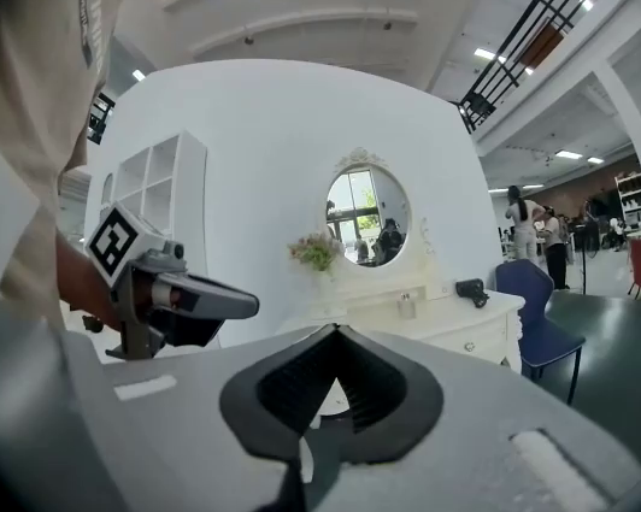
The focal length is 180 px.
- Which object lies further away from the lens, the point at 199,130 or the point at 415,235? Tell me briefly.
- The point at 199,130 is the farther one.
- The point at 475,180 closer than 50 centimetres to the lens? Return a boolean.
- False
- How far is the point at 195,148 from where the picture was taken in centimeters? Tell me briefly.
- Estimated at 94.8 centimetres.
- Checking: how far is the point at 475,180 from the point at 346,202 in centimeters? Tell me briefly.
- It's about 88.9 centimetres.
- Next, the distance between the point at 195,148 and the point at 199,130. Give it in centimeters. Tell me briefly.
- roughly 29.9 centimetres
